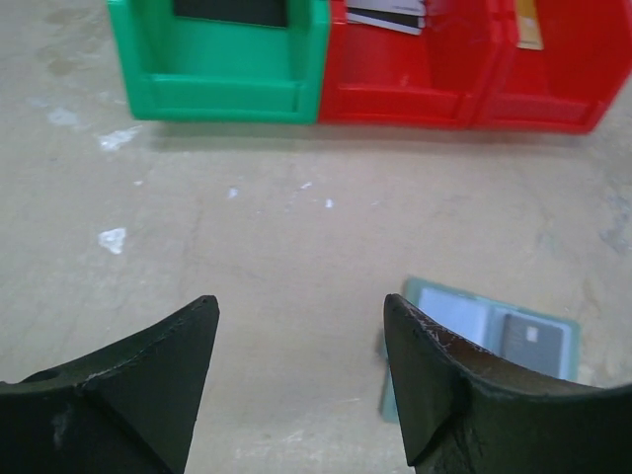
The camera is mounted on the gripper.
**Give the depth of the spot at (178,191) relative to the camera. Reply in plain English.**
Somewhere near 26.8 centimetres.

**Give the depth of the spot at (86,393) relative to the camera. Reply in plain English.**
I'd estimate 6.3 centimetres.

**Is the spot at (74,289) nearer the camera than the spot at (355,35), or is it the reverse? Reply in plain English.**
Looks like the spot at (74,289).

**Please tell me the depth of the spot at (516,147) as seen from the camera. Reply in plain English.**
34.1 centimetres or so.

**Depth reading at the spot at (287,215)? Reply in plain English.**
It's about 28.3 centimetres away.

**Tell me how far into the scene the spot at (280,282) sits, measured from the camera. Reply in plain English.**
Estimated at 27.4 centimetres.

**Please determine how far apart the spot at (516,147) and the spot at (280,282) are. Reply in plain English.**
About 24.2 centimetres.

